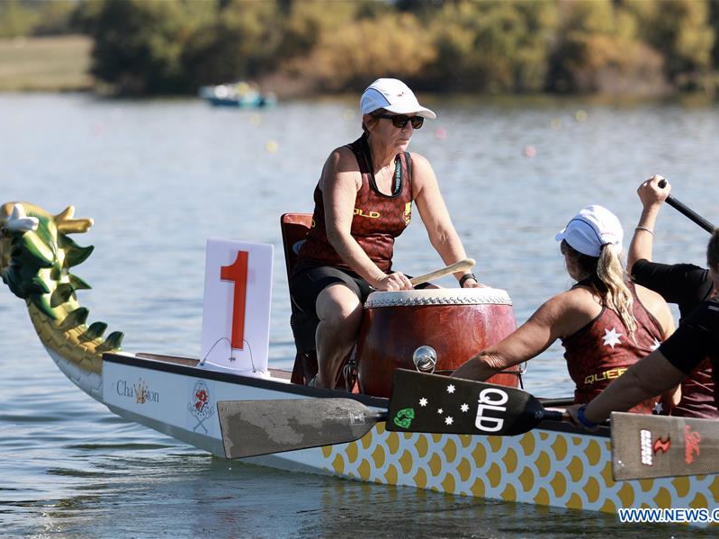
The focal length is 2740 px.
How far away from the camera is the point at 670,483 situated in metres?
12.2

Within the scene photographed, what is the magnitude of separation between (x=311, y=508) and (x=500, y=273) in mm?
16493

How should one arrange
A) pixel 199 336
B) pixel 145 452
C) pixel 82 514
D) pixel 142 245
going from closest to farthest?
pixel 82 514, pixel 145 452, pixel 199 336, pixel 142 245

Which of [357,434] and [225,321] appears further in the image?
[225,321]

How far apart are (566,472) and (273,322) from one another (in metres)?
13.0

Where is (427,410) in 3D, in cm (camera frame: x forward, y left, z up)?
(1241, -31, -64)

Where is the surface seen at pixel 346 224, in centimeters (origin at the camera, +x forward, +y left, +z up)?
(1384, 6, 23)

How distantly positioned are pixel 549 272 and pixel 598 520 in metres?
18.0

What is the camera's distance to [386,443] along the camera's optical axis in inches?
563

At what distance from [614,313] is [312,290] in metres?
2.47

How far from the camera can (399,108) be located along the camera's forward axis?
540 inches

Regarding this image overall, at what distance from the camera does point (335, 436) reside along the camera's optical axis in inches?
510

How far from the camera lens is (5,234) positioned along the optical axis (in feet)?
57.9

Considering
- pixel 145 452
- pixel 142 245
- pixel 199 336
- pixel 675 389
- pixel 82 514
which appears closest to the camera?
pixel 675 389

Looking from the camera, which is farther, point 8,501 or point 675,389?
point 8,501

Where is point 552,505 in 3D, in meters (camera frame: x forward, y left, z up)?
(13.01, -0.91, -1.12)

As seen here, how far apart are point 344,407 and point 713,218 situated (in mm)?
28975

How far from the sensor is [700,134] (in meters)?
79.8

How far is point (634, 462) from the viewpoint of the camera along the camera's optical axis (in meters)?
11.3

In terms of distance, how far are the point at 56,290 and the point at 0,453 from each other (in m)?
1.13

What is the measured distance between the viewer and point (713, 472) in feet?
37.0

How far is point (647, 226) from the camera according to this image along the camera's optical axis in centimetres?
1324

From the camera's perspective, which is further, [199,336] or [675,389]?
[199,336]
